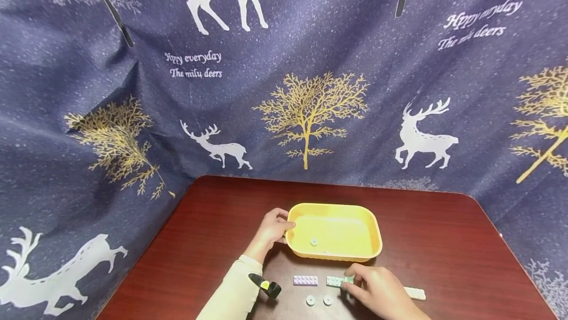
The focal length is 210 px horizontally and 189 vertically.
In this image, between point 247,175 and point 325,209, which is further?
point 247,175

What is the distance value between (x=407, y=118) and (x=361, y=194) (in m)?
0.322

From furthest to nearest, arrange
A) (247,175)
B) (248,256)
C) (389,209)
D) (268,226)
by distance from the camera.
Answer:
(247,175) → (389,209) → (268,226) → (248,256)

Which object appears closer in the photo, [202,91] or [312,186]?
[202,91]

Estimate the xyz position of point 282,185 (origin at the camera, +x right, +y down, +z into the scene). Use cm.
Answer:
(-1.0, 10.9, 80.5)

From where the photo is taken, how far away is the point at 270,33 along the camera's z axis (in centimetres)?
41.2

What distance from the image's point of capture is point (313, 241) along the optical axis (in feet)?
1.938

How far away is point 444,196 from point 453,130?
278 mm

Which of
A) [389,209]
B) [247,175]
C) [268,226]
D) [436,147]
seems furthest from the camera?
[247,175]

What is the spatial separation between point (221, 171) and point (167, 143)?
21.7 centimetres

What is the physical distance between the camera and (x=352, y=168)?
0.695 m

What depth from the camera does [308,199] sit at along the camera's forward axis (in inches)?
29.06

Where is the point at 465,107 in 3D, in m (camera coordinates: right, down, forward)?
(0.433, -0.142, 0.500)

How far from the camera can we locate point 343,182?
0.760 metres

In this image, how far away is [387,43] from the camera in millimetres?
434

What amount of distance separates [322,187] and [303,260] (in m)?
0.315

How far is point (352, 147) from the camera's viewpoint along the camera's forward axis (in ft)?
2.021

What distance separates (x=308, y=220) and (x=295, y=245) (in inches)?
3.49

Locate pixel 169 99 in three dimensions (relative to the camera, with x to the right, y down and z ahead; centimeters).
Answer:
(-31.0, -18.0, 55.5)

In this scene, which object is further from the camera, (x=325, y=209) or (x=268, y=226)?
(x=325, y=209)

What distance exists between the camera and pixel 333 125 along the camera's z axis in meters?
0.571

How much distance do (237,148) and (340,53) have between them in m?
0.417

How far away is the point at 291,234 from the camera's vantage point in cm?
61.1
